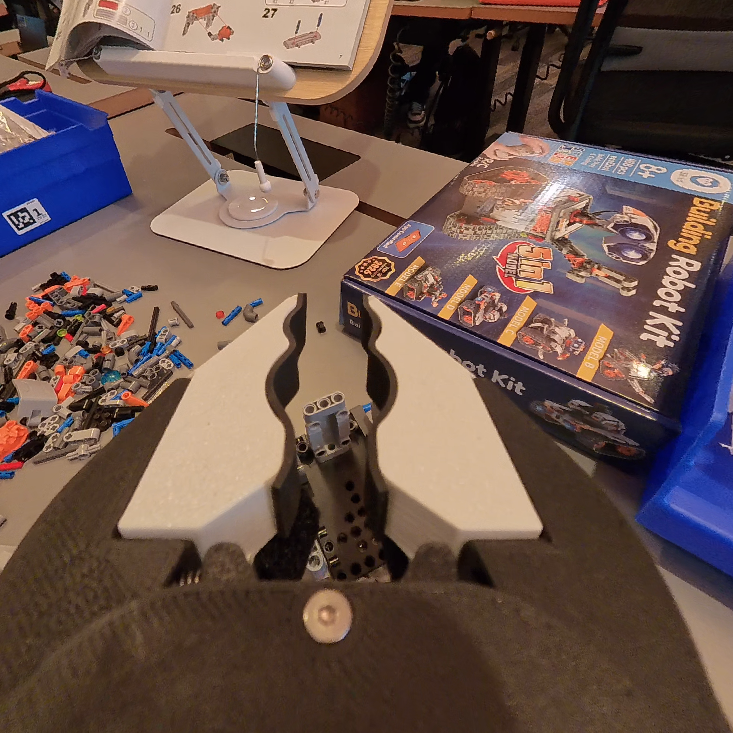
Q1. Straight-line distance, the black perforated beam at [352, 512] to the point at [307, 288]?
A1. Roughly 230 mm

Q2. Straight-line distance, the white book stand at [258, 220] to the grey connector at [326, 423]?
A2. Roughly 322 mm

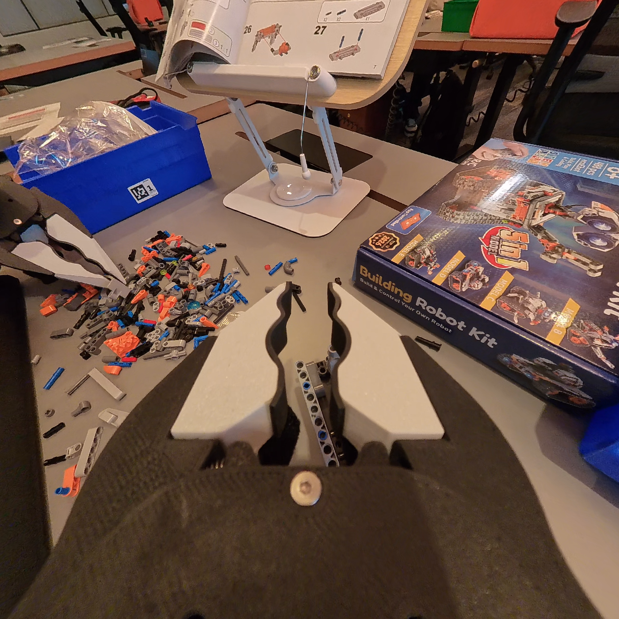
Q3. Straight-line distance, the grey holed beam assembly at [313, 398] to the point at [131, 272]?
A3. Roughly 352 mm

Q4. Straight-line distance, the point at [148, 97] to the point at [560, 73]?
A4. Roughly 1225 mm

